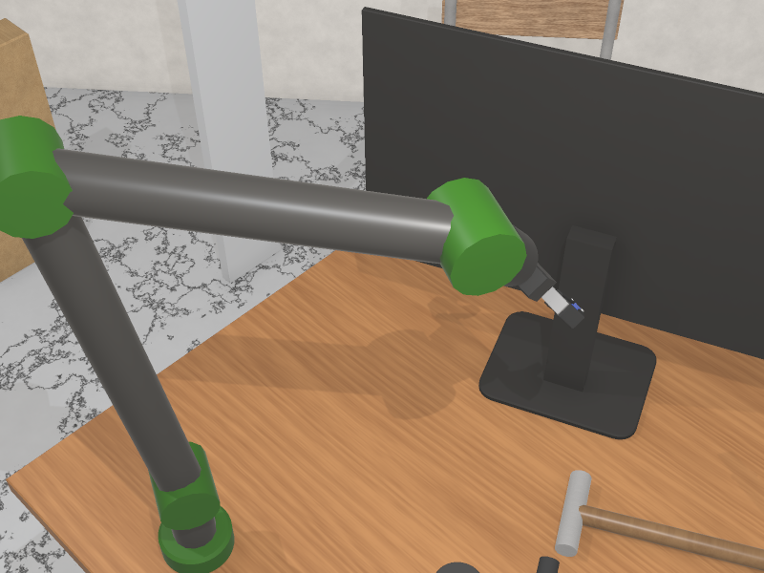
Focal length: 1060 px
which one is more distant the monitor @ (589, 195) or the spot at (350, 73)
1. the monitor @ (589, 195) 2. the spot at (350, 73)
2. the spot at (350, 73)
How much distance separates the camera from the hammer @ (641, 529)?
1. 1.29 m 2. 0.36 m 3. 0.68 m 4. 0.19 m
1. 1.29 m
Give me the range from the camera to the spot at (150, 113).
1. 3.45 m 2. 0.81 m 3. 1.31 m 4. 2.13 m
1. 3.45 m
